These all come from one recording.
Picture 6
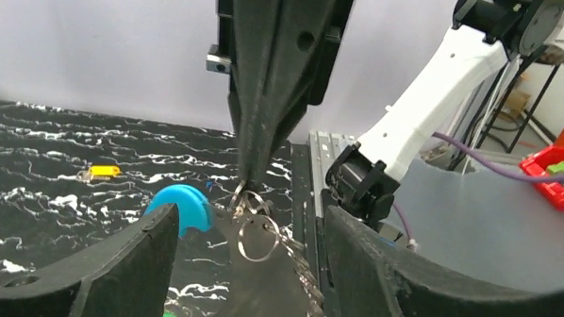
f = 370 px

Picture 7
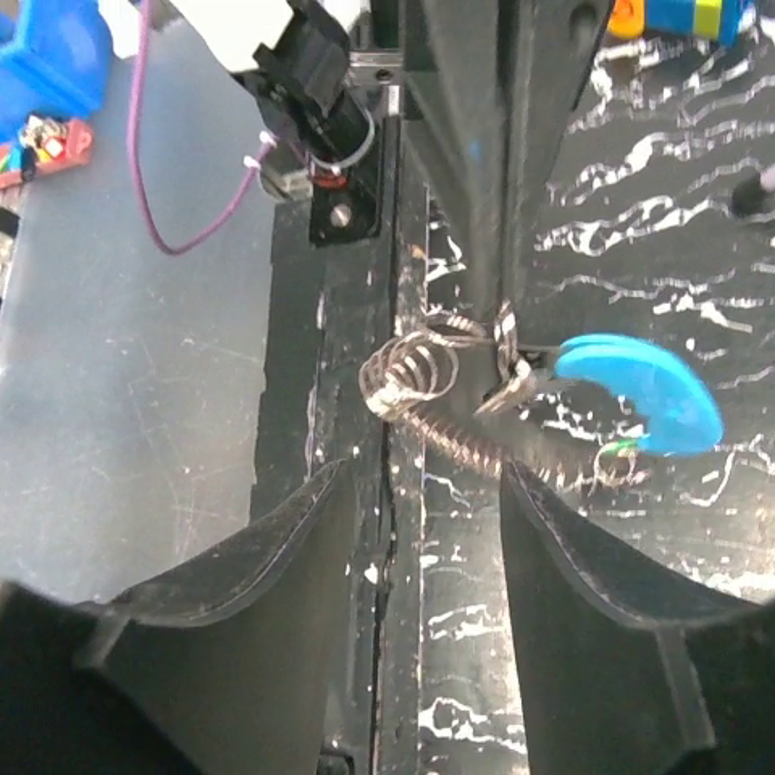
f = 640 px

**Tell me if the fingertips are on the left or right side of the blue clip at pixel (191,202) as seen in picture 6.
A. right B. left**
A. right

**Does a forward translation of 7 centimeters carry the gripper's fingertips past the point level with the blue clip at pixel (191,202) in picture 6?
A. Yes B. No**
A. Yes

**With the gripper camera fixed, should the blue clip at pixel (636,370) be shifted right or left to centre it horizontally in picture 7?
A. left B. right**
A. left

